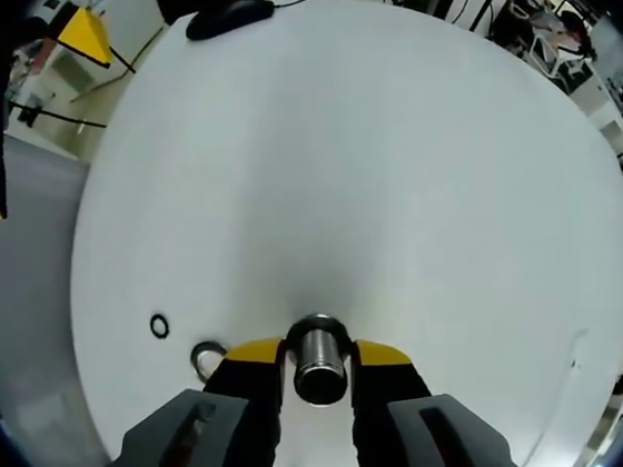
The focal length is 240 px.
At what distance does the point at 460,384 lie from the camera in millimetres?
122

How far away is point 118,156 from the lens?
15.8 cm

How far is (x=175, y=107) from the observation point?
0.540ft

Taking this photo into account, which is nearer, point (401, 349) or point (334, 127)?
point (401, 349)

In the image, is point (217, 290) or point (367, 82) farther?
point (367, 82)

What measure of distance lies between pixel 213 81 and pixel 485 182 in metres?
0.25

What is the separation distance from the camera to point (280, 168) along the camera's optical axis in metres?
0.15

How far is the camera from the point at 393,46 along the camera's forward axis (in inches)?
6.89

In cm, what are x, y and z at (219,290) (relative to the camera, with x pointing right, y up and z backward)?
(-5.7, -3.6, -13.7)

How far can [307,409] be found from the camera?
4.83 inches

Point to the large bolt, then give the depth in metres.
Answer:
(322, 355), 0.084 metres

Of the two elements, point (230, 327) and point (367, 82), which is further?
point (367, 82)

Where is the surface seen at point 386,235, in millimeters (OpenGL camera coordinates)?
(47, -1, -142)

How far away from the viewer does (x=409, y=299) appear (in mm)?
135

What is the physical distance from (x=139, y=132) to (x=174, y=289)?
0.492 feet

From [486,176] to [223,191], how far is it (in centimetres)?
20.2

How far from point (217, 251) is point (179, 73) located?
7.68 inches

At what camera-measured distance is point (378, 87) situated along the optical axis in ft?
0.54
